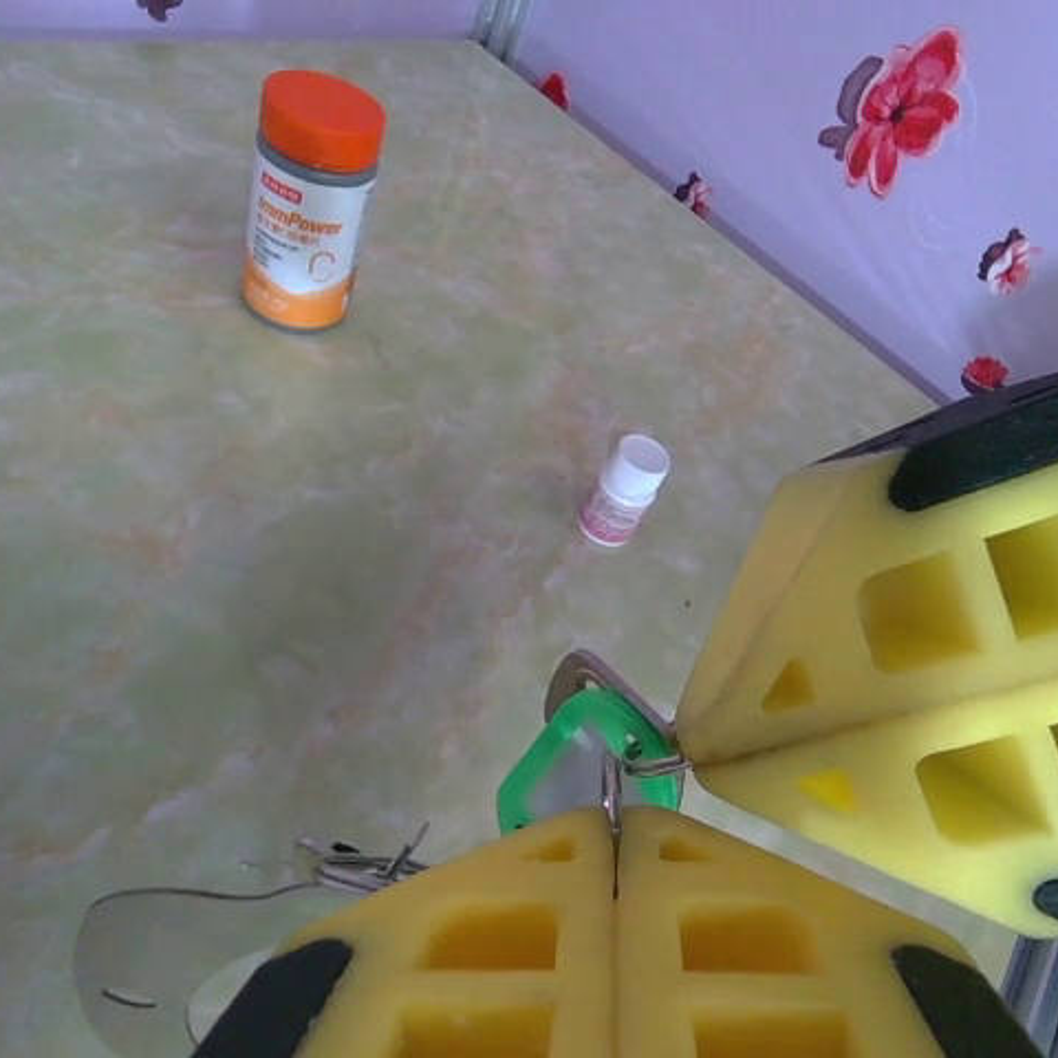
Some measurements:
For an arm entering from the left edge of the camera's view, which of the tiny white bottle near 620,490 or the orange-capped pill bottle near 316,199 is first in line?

The orange-capped pill bottle

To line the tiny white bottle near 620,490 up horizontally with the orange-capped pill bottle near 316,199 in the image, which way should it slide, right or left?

Left

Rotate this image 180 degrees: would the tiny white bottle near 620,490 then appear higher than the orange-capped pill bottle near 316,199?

Yes

